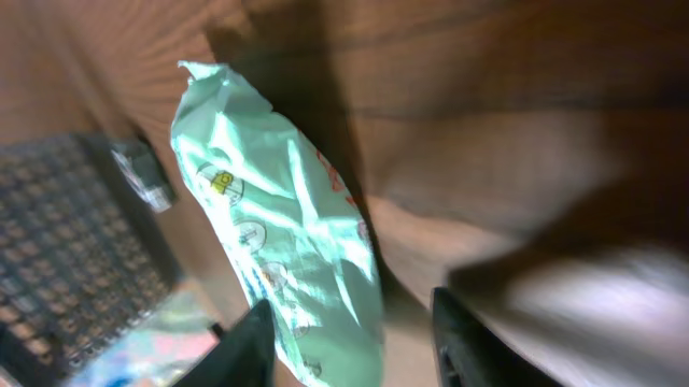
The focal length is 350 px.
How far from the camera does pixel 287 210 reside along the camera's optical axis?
99 millimetres

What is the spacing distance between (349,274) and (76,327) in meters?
0.66

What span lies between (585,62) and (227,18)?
10.5cm

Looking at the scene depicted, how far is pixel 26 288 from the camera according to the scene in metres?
0.51

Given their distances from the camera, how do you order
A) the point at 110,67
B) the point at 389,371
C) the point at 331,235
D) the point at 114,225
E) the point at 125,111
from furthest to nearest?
1. the point at 114,225
2. the point at 125,111
3. the point at 110,67
4. the point at 389,371
5. the point at 331,235

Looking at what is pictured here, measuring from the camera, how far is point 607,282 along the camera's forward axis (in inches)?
2.45

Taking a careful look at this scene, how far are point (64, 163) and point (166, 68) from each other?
0.47 metres

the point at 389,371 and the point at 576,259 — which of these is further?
the point at 389,371

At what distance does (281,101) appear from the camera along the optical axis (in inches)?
4.52

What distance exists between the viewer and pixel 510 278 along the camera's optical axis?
0.259 ft

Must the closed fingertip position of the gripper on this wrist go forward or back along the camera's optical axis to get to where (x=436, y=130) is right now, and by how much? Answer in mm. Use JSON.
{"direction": "back", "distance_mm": 20}

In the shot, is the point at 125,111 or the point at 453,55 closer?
the point at 453,55

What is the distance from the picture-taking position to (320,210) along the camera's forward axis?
97 millimetres

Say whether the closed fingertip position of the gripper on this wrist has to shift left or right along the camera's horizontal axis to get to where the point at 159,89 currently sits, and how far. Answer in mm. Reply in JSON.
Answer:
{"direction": "left", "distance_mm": 111}

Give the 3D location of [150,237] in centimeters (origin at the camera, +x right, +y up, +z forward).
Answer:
(-34.8, -8.2, 63.3)

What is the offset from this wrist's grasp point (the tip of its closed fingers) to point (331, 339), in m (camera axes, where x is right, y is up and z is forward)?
(-0.003, -0.010, 0.011)

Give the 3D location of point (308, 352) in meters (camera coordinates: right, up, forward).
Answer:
(-0.010, -0.048, 0.105)

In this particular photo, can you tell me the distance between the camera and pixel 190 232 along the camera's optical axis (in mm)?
398

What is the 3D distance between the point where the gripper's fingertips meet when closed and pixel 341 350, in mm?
19

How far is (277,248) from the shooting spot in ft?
0.33

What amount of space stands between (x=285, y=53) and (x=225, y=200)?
0.150 feet

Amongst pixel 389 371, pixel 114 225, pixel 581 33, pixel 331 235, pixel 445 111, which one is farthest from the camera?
pixel 114 225

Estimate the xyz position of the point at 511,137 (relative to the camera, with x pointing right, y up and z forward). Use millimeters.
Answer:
(31, 10, 63)

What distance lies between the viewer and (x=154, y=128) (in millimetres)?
275

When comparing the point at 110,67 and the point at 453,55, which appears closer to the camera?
the point at 453,55

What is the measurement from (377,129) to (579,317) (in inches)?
2.35
